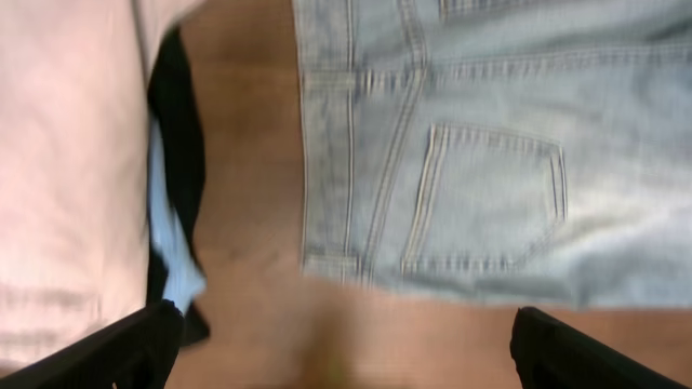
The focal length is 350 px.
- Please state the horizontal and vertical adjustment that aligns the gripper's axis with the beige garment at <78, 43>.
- left by 0.167 m, then up by 0.062 m
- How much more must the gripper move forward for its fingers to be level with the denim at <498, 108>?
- 0.202 m
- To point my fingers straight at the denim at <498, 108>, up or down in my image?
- up
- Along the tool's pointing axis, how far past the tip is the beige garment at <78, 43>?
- 0.164 m
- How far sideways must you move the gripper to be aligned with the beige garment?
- left by 0.167 m
